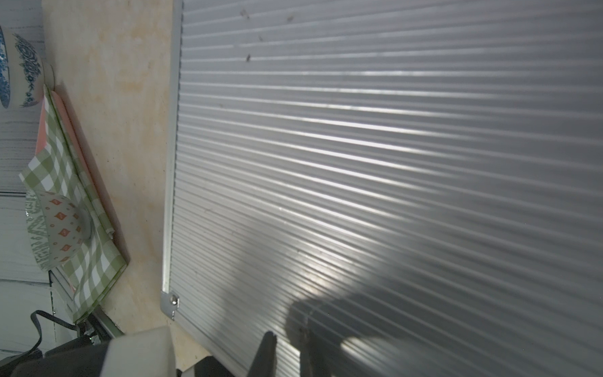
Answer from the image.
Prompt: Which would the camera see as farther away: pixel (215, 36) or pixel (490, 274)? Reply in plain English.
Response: The more distant is pixel (215, 36).

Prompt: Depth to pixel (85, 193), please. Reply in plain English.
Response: 247 mm from the camera.

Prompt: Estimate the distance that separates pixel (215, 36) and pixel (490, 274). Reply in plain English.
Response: They're about 127 mm apart.

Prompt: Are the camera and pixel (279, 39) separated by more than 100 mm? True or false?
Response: false

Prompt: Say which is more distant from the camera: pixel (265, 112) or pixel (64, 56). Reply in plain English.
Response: Pixel (64, 56), I'd say.

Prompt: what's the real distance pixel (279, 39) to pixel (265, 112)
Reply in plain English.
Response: Just about 23 mm.

